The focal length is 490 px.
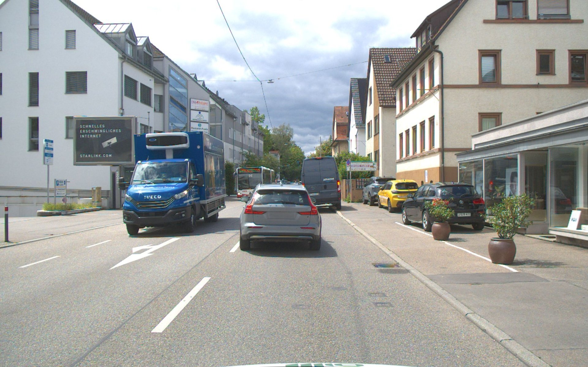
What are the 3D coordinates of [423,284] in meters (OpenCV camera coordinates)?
(1.93, 1.54, 7.63)

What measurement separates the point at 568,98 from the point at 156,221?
1980 cm

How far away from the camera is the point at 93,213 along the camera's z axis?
25.6 meters

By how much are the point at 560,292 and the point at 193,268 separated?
5.89 meters

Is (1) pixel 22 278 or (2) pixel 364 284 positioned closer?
(2) pixel 364 284

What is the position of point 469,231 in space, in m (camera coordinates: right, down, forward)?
(5.00, 1.44, 14.49)

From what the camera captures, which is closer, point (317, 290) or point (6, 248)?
point (317, 290)

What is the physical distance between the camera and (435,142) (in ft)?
79.3

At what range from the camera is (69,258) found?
33.9 feet

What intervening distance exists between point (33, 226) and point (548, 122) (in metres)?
17.7

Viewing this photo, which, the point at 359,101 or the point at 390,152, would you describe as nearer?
the point at 390,152

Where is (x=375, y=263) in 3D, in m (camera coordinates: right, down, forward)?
(1.51, 1.56, 9.79)

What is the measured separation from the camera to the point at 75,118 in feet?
98.9

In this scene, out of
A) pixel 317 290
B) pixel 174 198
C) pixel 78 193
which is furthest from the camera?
pixel 78 193

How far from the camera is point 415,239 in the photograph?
13096 millimetres

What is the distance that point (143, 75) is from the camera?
41.5 m

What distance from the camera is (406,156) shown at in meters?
30.8

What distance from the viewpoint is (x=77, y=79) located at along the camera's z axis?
1465 inches

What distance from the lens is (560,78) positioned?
23.5m

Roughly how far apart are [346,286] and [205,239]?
659 centimetres

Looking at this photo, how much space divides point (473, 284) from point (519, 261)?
2.46m

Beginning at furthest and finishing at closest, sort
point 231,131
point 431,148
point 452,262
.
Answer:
point 231,131
point 431,148
point 452,262

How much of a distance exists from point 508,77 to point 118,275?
21.0 metres
